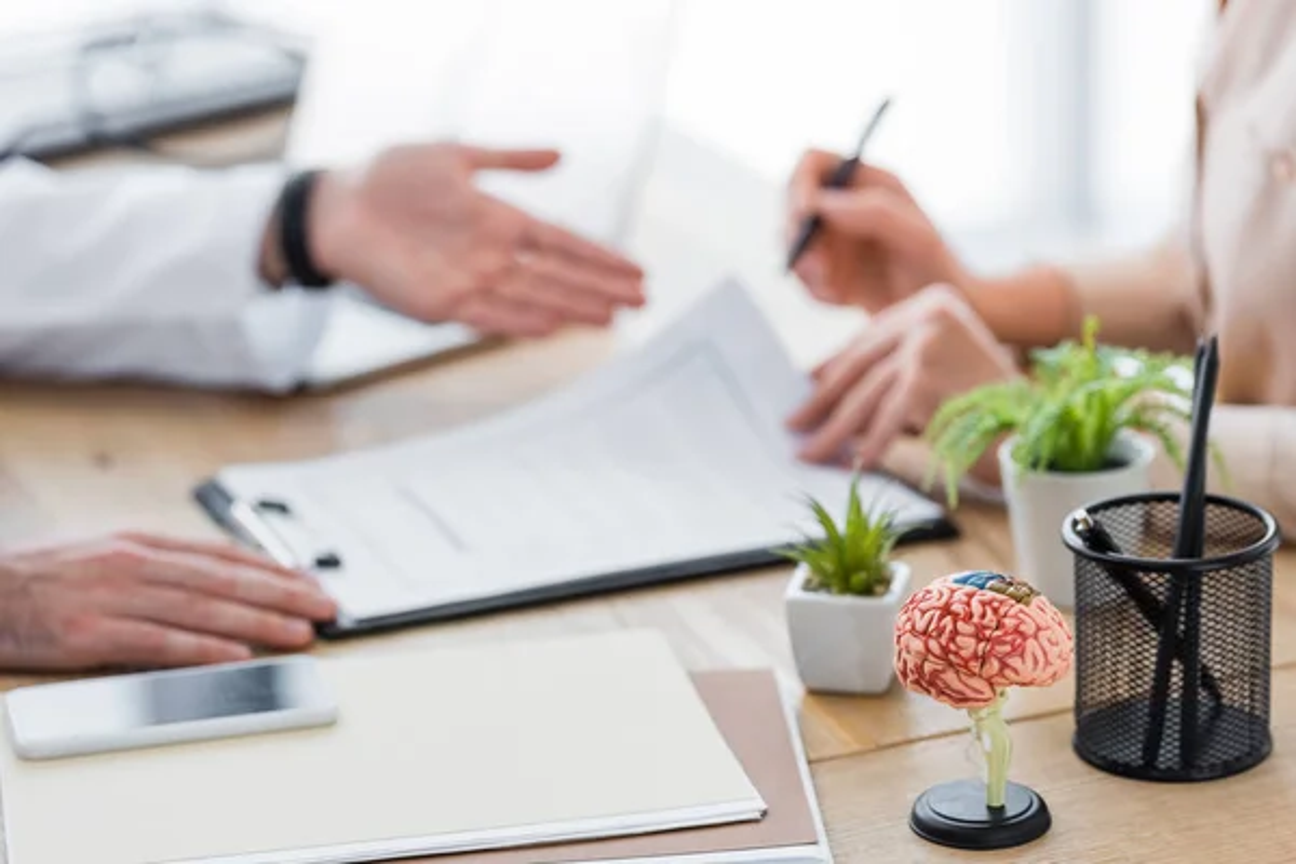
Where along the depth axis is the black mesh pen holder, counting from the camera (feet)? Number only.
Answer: 4
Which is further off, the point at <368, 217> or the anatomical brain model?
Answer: point at <368, 217>
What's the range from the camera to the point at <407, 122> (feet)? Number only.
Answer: 7
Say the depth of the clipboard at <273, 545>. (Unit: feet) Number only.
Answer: 5
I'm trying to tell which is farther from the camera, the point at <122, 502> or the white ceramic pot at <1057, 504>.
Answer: point at <122, 502>
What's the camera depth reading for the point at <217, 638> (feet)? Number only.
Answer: 5
